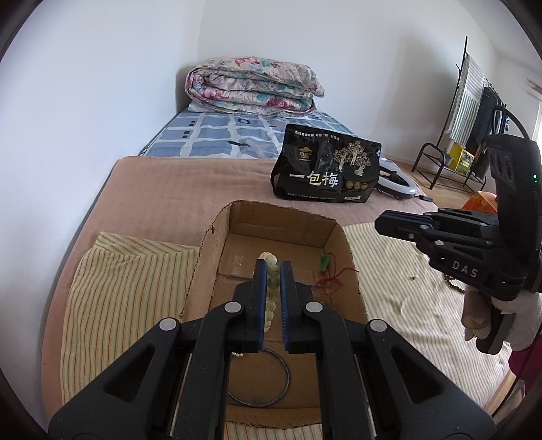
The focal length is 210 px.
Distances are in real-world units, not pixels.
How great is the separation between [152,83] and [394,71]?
1.880m

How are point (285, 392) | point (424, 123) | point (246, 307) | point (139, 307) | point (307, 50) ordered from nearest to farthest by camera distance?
point (246, 307) → point (285, 392) → point (139, 307) → point (307, 50) → point (424, 123)

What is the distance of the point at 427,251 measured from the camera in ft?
0.387

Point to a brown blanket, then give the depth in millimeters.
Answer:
(176, 189), 392 millimeters

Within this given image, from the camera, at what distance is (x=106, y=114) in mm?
318

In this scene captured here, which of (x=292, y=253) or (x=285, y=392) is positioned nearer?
(x=285, y=392)

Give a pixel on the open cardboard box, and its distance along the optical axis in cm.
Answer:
(206, 244), 22.7 cm

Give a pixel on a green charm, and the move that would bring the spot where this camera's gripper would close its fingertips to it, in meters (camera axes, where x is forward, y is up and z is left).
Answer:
(325, 262), offset (0.165, -0.038, -0.079)

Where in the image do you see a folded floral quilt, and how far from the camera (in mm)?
(250, 84), 924 mm

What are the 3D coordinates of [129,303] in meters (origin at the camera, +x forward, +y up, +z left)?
(0.193, -0.110, 0.173)

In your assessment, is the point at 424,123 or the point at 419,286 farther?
the point at 424,123

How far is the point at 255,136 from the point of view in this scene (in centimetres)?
72.8

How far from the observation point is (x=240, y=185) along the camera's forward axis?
0.444 m

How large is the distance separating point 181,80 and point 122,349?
3.811 ft

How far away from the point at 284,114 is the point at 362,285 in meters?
1.020

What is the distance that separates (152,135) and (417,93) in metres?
2.239

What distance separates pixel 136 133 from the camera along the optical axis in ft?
1.668

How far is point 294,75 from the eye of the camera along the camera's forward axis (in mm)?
898

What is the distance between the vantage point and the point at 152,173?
413 mm

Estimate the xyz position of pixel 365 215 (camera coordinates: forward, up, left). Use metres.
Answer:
(0.435, -0.004, -0.209)

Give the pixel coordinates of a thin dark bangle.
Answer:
[258,378]

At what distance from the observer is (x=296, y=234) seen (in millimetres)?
318
